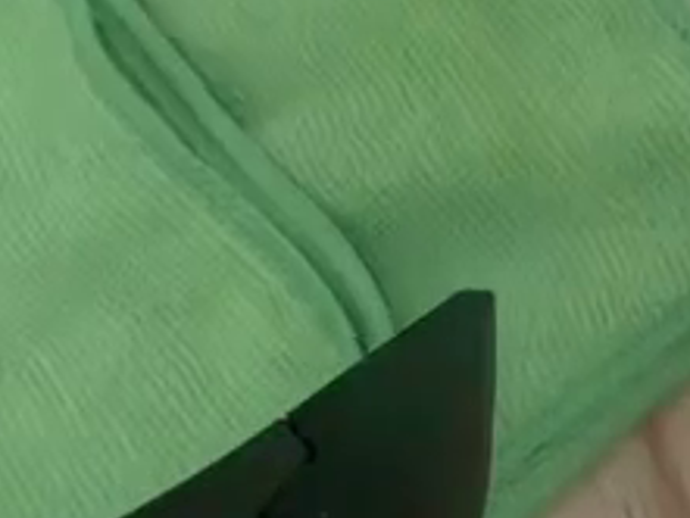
Query: Camera-to-pixel 516,457 range?
a: 53.4 centimetres b: 9.1 centimetres c: 16.4 centimetres d: 29.6 centimetres
Result: c
Query: I'm wondering how far pixel 260,45 is from pixel 145,141.
a: 4.3 centimetres b: 2.8 centimetres
Result: b
Query: Let me know whether pixel 466,444 is farther from the camera than 14 centimetres.
a: Yes b: No
Result: b
Query: Now find how far pixel 516,457 is from pixel 117,73.
a: 2.2 centimetres b: 10.4 centimetres c: 4.8 centimetres
Result: b
Query: How far into the scene is pixel 145,141, counting from the camera?
a: 90.0 centimetres b: 20.1 centimetres c: 42.5 centimetres
Result: b
Query: Measure how far pixel 466,444 and pixel 369,191 are from each other.
a: 6.7 centimetres b: 3.1 centimetres c: 4.5 centimetres d: 9.9 centimetres
Result: d
Query: From this vantage point, how far off is pixel 260,45?
a: 19.6 centimetres b: 12.8 centimetres
Result: a
Query: What depth would a depth sensor at the camera report for pixel 369,191?
a: 61.4 centimetres b: 33.5 centimetres c: 18.3 centimetres d: 112.7 centimetres
Result: c
